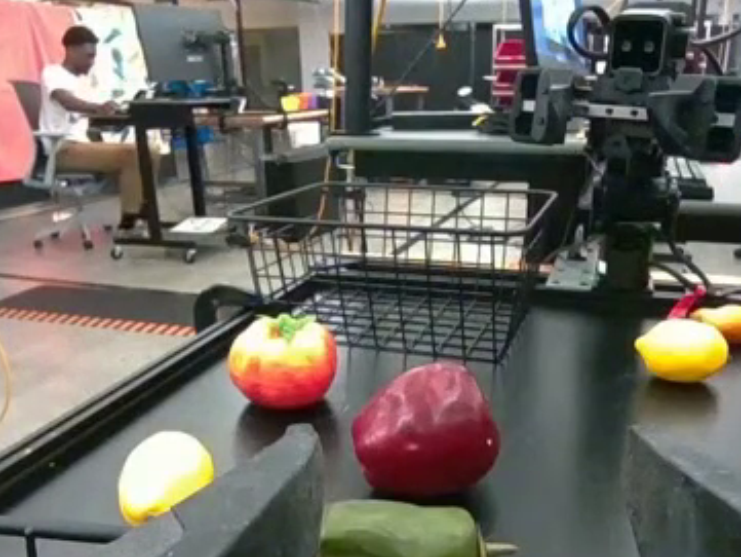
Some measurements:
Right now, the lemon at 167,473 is 291 millimetres from the gripper tips.
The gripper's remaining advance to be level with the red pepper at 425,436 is 233 millimetres.
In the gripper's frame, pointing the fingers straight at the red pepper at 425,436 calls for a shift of 6 millimetres left and 123 millimetres down.
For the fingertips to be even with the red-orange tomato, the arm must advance 354 millimetres.
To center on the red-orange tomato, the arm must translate left.
